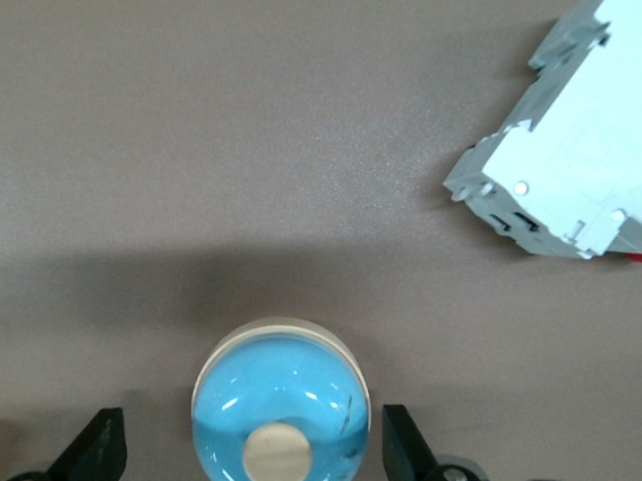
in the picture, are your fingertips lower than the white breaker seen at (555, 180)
yes
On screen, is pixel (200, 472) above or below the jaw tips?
below
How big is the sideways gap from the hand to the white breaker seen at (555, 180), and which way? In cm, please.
8.8 centimetres right
